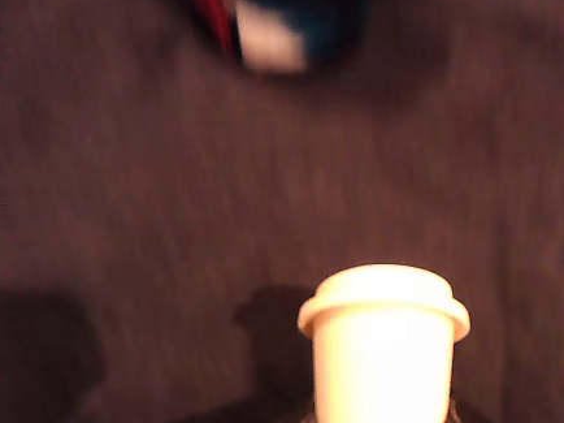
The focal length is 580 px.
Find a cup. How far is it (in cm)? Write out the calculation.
Location: (384, 323)
Edges: (315, 382), (450, 382)
Size in pixels = 450 - 315 = 135 px
Actual size ≈ 2.7 cm
Distance = focal length · actual size / size in pixels = 580 · 2.7 / 135 = 11.6 cm
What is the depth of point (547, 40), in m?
0.25
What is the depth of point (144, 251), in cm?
16.4
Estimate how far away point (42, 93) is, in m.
0.19
